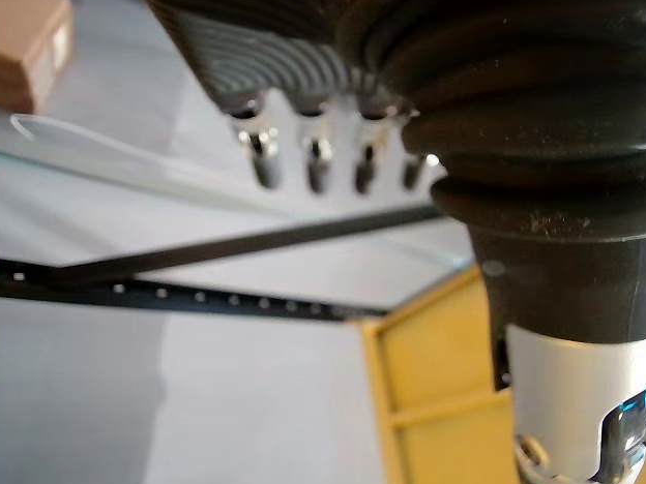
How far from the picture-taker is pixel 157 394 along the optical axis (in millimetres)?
633

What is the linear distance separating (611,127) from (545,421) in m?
0.057

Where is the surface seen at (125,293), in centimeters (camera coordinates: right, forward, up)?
(-28.9, 46.4, -7.6)

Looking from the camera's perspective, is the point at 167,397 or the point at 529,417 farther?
the point at 167,397

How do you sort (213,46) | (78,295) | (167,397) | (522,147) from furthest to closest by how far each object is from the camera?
(167,397)
(78,295)
(213,46)
(522,147)

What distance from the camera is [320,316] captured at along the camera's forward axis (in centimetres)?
61.9

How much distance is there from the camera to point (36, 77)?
32.53 inches

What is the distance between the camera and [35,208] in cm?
72.1

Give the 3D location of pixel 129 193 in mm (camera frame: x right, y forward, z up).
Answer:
(-521, 865, 129)

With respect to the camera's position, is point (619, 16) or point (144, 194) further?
point (144, 194)

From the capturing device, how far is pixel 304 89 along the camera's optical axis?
78 mm

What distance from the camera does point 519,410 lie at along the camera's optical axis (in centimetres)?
6.8

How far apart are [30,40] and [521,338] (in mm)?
1157

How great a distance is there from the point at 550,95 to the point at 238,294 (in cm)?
56.1

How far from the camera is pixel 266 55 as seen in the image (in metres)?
0.067

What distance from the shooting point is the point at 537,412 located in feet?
0.205

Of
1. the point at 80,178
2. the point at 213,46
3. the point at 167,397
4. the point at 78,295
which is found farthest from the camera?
the point at 80,178

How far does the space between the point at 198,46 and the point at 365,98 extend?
4.3cm

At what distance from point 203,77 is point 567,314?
0.089 metres

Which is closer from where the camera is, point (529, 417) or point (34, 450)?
point (529, 417)

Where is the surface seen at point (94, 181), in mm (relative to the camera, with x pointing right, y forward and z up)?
(-591, 831, 156)

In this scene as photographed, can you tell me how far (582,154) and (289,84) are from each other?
6.2 centimetres

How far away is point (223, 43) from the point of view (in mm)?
63
